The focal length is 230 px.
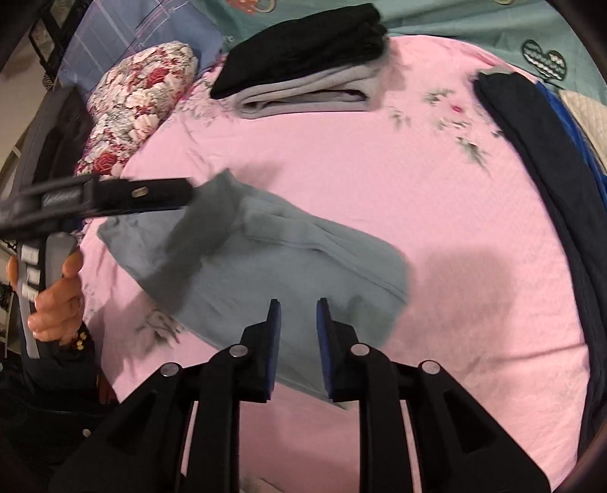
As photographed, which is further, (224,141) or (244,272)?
(224,141)

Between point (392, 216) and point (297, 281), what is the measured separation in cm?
10.9

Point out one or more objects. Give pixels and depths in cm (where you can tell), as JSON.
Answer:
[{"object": "folded black garment", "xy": [303, 41]}, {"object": "pink bedsheet", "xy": [379, 171], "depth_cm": 23.5}, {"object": "floral pillow", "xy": [140, 102], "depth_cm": 40.6}]

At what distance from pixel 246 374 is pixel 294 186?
219mm

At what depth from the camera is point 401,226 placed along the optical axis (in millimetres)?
202

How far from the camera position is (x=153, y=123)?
0.454 meters

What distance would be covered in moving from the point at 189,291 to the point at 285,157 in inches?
7.68

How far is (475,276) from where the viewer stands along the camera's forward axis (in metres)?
0.162

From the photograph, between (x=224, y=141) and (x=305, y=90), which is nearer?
(x=305, y=90)

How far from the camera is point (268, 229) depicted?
0.204m

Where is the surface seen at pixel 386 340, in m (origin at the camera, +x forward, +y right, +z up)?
(0.161, 0.066, -0.071)

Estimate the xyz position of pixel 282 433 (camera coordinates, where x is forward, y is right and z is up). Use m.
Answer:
(0.139, -0.014, -0.143)

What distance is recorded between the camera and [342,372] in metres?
0.069

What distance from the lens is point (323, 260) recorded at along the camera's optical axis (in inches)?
7.17

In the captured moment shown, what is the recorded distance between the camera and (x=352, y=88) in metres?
0.260

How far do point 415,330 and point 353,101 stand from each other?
0.297 metres

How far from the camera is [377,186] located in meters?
0.228

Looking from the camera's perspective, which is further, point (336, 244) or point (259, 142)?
point (259, 142)
